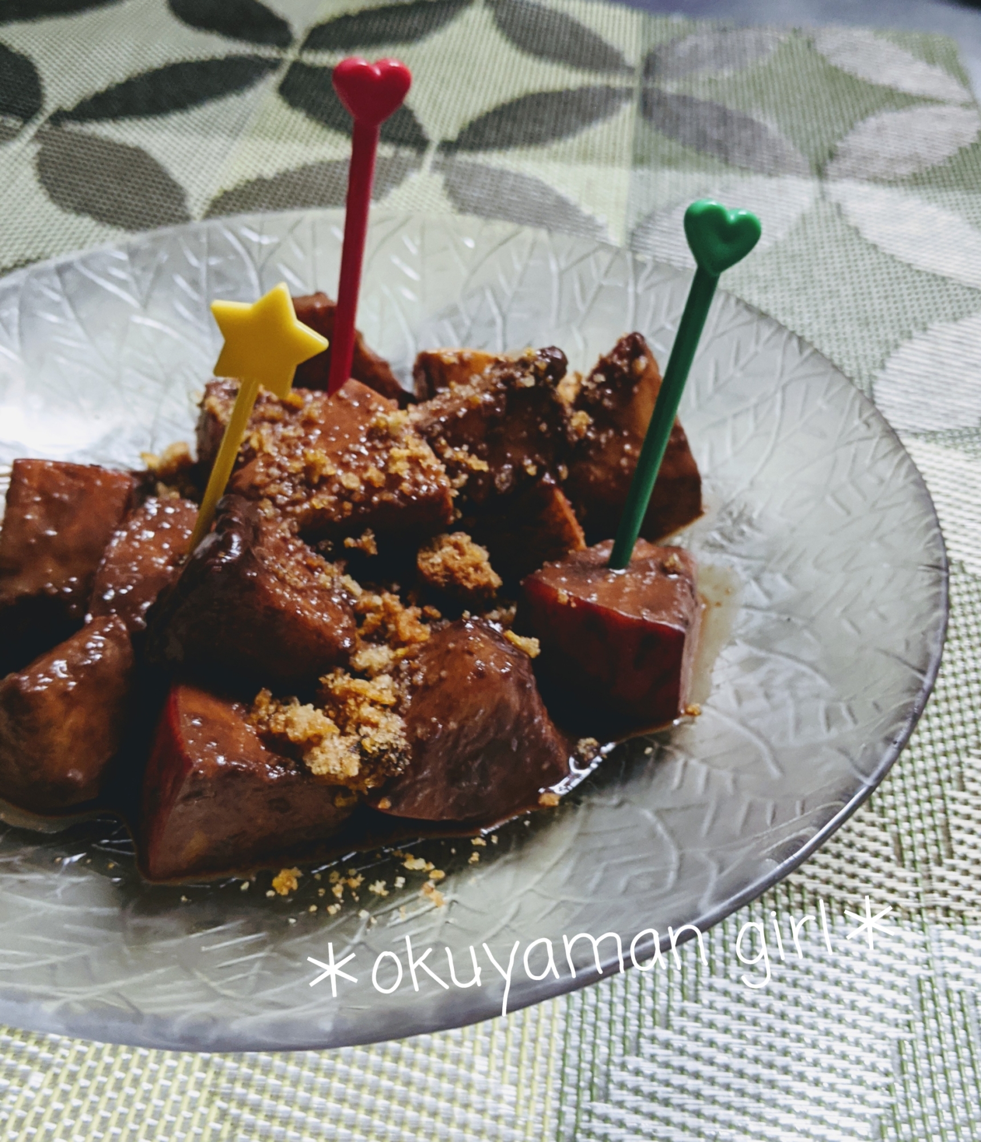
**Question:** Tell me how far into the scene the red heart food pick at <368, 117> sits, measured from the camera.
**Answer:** 24.0cm

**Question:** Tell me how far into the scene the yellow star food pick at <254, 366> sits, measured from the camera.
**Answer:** 22.5cm

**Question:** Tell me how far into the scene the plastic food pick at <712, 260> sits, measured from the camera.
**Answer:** 22.3cm

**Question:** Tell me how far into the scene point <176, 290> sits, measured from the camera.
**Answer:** 30.0cm

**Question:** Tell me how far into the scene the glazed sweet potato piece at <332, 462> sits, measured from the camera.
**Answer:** 24.4cm

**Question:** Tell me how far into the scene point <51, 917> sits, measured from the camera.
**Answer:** 21.8cm

